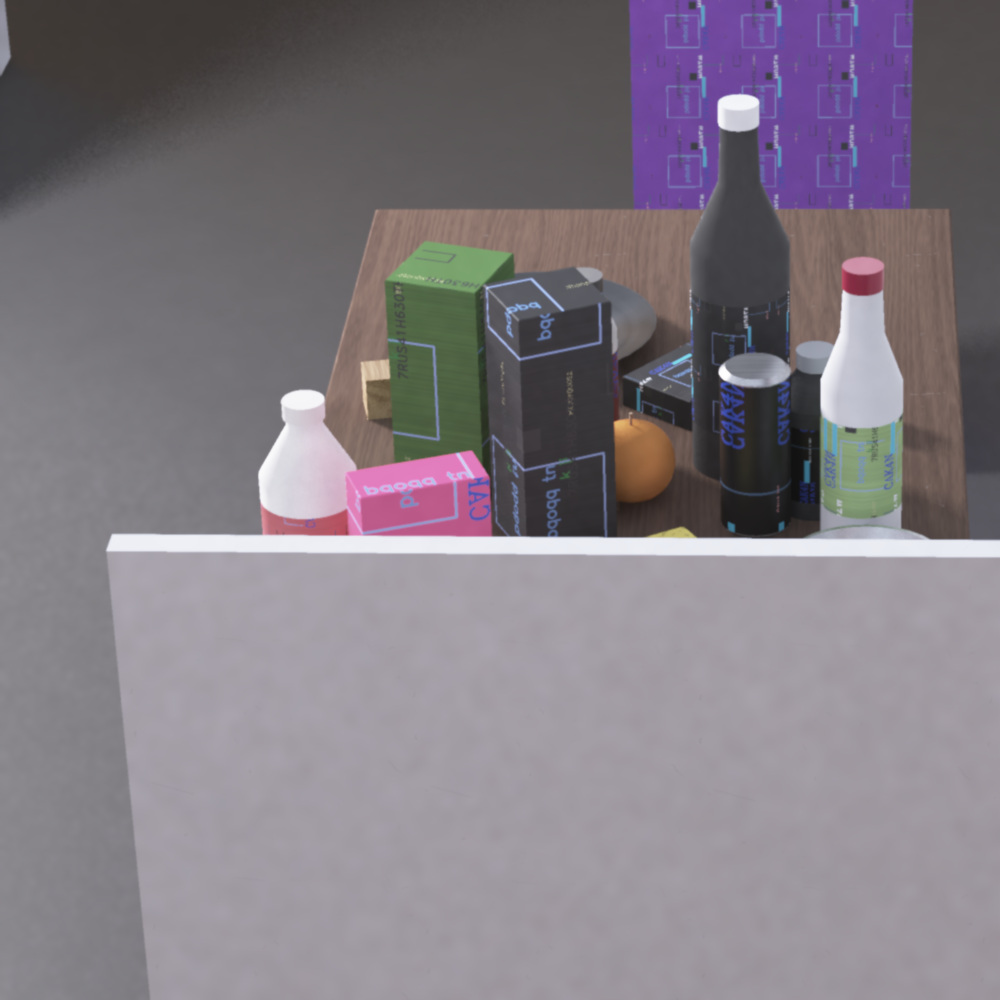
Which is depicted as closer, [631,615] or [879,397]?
[631,615]

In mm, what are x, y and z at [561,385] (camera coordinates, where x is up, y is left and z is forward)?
(84, -45, 2800)

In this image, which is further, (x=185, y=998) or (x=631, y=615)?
(x=185, y=998)

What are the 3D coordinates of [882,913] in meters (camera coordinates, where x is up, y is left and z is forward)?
(-0.251, -0.232, 2.313)

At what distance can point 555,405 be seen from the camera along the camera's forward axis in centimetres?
280.5

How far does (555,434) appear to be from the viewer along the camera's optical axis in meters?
2.816

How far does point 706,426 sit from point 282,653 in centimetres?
75.4

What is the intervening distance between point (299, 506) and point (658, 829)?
0.491 meters

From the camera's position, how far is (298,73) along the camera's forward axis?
18.376 feet

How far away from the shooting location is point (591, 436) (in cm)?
282.9

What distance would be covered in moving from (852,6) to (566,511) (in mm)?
1456

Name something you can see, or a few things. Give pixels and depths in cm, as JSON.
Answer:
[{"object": "bottle", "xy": [735, 275], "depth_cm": 286.7}]

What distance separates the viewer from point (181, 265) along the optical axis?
501.6 cm

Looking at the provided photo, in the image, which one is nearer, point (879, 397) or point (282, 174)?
point (879, 397)

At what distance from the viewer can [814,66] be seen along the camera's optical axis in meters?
4.193

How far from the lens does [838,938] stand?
2325 millimetres

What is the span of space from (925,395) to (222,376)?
70.37 inches

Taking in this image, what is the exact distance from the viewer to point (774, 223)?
287.4 centimetres
